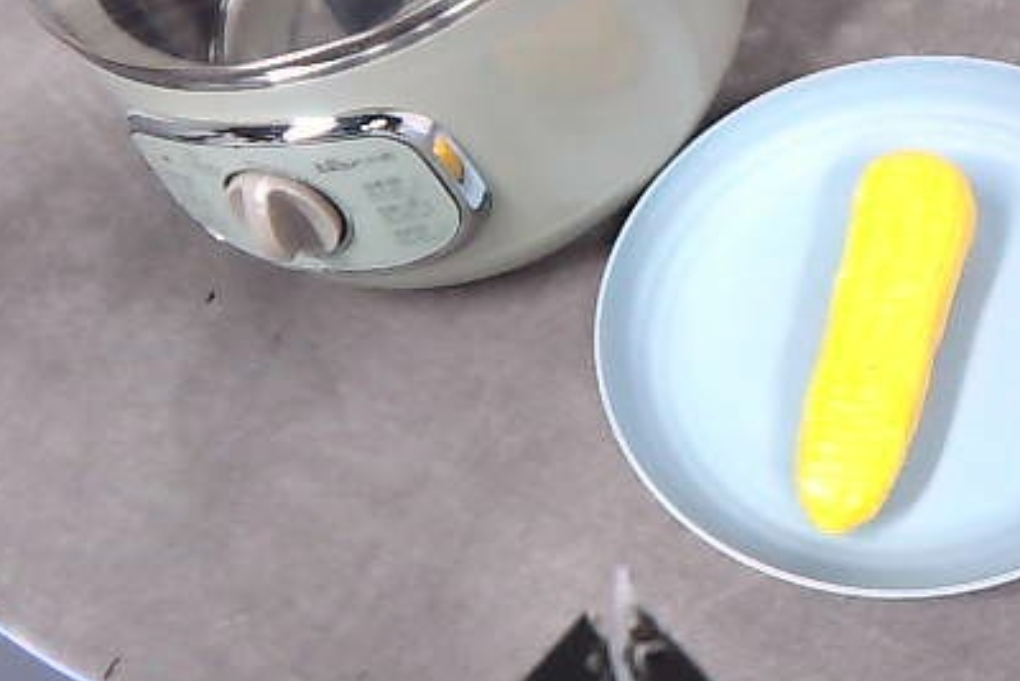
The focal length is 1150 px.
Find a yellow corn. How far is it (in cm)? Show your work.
Location: (911, 228)
Edge pixels: (839, 532), (927, 155)
Span in the image = √((927 - 839)² + (532 - 155)²) = 387 px
Real span ≈ 12.7 cm
Distance from the camera = focal length × real span / span in the image = 1150 × 12.7 / 387 = 37.7 cm
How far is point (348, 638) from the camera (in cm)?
40.4
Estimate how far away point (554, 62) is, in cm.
35.7
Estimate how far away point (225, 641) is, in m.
0.416
